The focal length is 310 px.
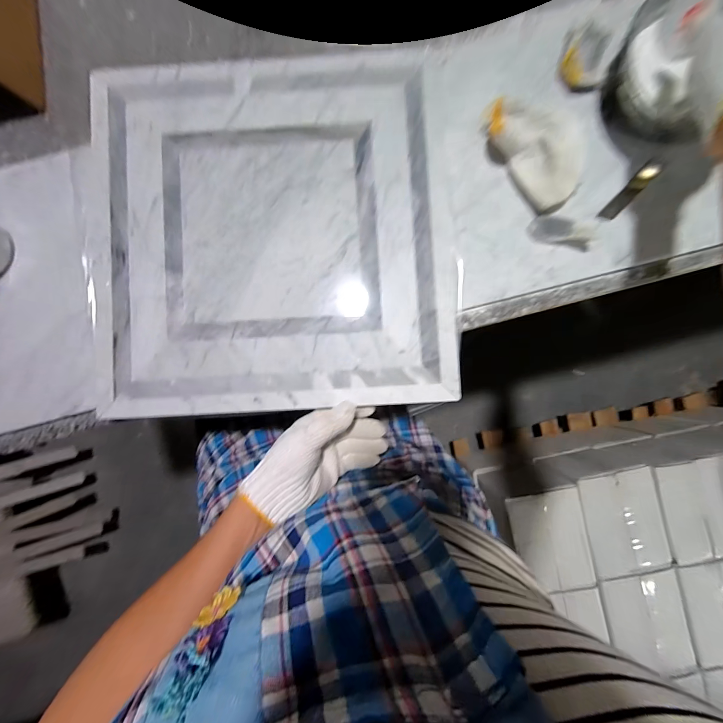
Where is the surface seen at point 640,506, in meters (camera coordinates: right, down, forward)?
(0.671, 0.350, 0.736)

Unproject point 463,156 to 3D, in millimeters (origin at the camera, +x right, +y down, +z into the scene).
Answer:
(118, -238, 355)

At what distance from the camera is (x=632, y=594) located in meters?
0.68

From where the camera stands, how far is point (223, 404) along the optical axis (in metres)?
0.34

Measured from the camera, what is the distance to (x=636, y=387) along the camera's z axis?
1063mm

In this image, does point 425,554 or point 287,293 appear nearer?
point 425,554

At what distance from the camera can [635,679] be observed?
11.9cm

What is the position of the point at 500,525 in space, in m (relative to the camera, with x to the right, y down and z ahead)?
(0.320, 0.377, 0.701)

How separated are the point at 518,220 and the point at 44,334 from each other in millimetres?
569

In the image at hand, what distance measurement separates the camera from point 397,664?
5.06 inches

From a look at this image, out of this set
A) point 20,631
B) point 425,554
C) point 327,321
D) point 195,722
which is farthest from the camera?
point 20,631

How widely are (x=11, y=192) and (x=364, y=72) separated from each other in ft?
1.46

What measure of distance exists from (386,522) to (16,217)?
535 mm

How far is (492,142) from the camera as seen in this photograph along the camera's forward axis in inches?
13.74

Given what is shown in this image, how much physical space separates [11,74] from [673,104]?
72.4cm

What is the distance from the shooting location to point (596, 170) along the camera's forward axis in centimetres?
35.9

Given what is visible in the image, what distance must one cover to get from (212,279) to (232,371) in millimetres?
105

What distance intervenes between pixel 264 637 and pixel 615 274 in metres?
0.47

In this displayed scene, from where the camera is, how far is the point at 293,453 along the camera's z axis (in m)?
0.29

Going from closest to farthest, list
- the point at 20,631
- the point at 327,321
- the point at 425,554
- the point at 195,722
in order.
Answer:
the point at 195,722, the point at 425,554, the point at 327,321, the point at 20,631

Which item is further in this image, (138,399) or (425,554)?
(138,399)

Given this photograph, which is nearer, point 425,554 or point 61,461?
point 425,554

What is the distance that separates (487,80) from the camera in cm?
37.1
